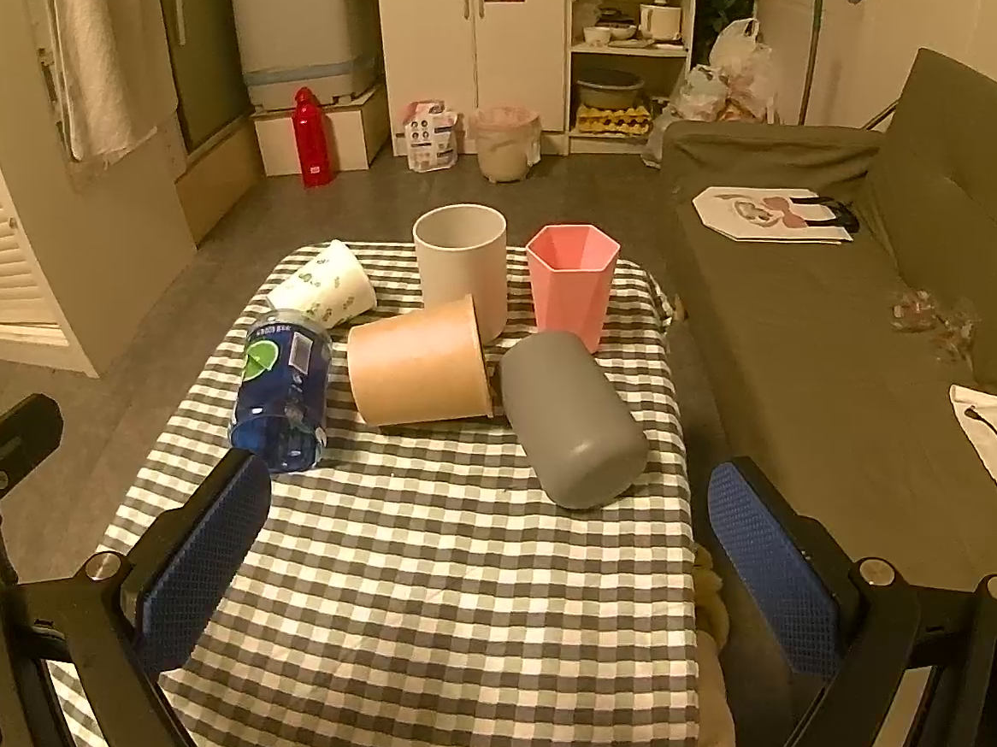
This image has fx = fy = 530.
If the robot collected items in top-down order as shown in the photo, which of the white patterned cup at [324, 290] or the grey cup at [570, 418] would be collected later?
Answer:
the grey cup
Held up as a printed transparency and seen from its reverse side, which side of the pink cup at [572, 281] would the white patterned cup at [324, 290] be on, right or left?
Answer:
right
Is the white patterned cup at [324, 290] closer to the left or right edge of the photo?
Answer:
left
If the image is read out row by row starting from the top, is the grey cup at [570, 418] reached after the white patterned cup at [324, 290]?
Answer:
yes
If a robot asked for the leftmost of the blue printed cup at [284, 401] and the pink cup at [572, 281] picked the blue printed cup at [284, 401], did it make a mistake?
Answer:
no
